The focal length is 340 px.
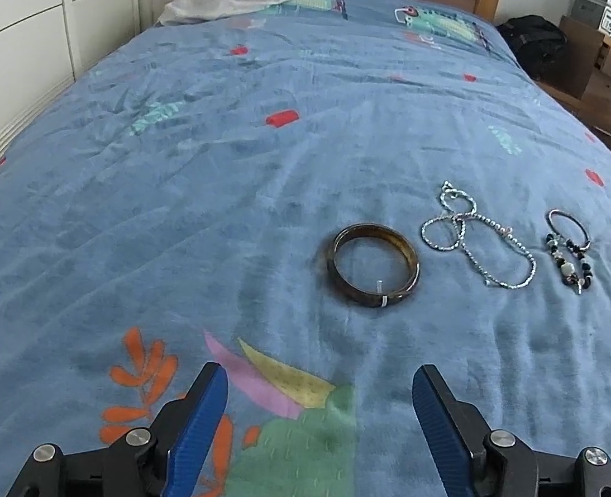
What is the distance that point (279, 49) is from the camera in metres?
0.681

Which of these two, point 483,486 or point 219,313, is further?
point 219,313

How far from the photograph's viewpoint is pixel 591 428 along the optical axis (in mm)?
173

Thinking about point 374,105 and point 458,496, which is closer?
point 458,496

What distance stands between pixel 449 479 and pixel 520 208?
0.363m

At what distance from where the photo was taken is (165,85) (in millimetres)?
527

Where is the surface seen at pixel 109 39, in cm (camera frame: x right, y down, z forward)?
(-89.5, -97.7, 117.4)

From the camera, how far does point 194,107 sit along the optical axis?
0.457m

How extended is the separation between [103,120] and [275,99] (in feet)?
0.897

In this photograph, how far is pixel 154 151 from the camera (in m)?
0.372

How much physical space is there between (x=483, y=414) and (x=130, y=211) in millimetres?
345

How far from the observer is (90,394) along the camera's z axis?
0.190m

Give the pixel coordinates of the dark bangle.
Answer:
[377, 265]

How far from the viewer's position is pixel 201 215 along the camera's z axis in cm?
29.6

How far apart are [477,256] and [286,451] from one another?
0.230 m

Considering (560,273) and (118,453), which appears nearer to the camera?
(118,453)

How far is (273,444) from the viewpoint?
0.180 metres

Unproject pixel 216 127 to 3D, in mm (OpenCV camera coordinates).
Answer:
(-112, -154, 407)
